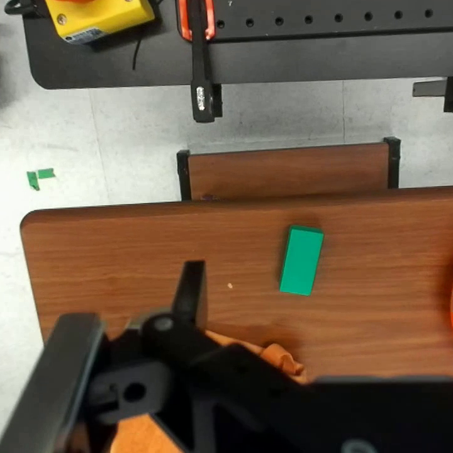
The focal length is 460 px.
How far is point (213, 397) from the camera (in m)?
0.090
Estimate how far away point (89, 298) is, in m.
0.452
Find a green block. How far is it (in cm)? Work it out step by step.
Location: (304, 241)
Edges: (284, 257), (317, 264)
Apparent span = sqrt((317 - 284)^2 + (264 - 257)^2) = 34 px
Actual span ≈ 3.1 cm
Depth = focal length * actual span / apparent span = 460 * 3.1 / 34 = 41.9 cm
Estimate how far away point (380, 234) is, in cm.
42.5
